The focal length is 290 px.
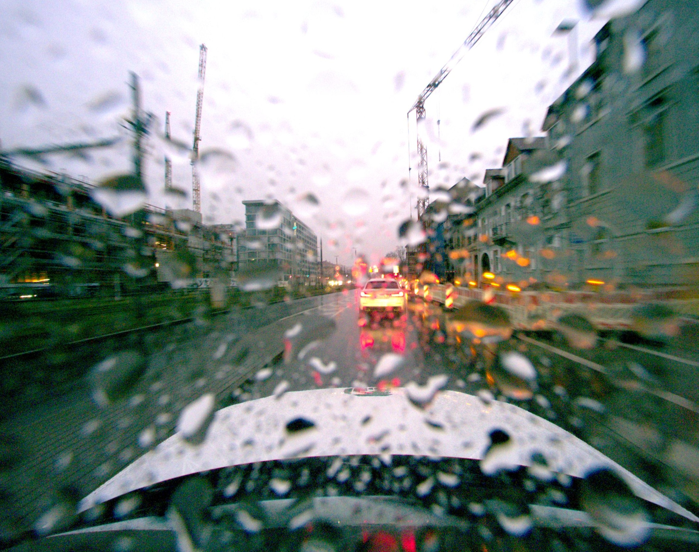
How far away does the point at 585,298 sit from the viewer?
23.2 feet

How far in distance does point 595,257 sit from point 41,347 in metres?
21.0

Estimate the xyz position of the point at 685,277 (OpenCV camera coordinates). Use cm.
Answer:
(1201, 6, 991)

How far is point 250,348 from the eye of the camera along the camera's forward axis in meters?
5.86

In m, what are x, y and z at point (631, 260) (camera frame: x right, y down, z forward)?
(12.18, -0.65, 12.06)

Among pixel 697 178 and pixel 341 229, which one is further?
pixel 341 229

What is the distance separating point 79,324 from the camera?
37.2 ft

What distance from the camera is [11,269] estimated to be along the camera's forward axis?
38429 mm

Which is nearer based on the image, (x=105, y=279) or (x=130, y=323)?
(x=130, y=323)

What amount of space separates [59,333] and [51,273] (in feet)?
169

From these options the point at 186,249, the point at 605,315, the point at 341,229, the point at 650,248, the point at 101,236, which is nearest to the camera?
the point at 605,315

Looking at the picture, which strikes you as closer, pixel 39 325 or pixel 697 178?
pixel 697 178

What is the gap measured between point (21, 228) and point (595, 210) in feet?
196

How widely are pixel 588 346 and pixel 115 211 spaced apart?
71.1m

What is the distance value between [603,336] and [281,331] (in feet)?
21.9

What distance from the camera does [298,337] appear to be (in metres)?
6.88

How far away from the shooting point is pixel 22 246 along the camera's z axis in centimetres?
3968

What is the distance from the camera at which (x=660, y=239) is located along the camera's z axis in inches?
449

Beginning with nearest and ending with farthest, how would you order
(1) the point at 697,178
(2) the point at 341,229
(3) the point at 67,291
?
(1) the point at 697,178 < (2) the point at 341,229 < (3) the point at 67,291

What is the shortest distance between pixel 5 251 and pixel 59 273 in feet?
19.1

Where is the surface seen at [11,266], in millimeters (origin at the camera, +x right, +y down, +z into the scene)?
(-39649, -1059, 36578)

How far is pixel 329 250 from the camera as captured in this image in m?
34.1

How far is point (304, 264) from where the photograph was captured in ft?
122
